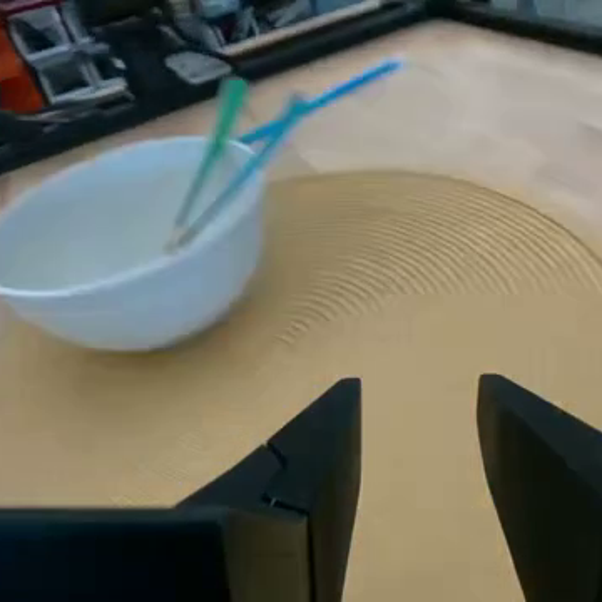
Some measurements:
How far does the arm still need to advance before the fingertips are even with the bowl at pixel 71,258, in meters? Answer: About 0.215 meters
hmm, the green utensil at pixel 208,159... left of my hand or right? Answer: Left
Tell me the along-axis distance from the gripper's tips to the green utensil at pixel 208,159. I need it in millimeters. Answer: About 235 millimeters
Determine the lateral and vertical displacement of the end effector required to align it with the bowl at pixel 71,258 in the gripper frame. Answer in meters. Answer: Left by 0.189 meters and down by 0.033 meters
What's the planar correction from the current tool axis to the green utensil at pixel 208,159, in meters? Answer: Left by 0.105 meters and up by 0.023 meters
